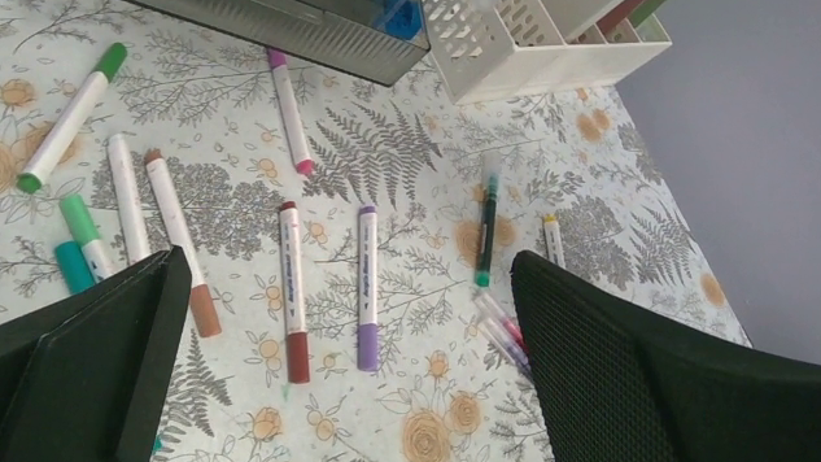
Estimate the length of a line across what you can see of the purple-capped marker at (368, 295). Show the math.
Real size ≈ 12.1 cm
Edges: (368, 205), (368, 370)
Apparent size = 370 − 205 = 165 px
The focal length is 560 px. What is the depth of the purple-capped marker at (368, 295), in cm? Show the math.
Distance from the camera = focal length × real size / apparent size = 560 × 12.1 / 165 = 41.1 cm
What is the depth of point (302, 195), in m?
0.42
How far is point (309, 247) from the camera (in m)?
0.40
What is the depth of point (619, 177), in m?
0.66
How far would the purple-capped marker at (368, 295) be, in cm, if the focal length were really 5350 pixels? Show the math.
Distance from the camera = focal length × real size / apparent size = 5350 × 12.1 / 165 = 392.3 cm
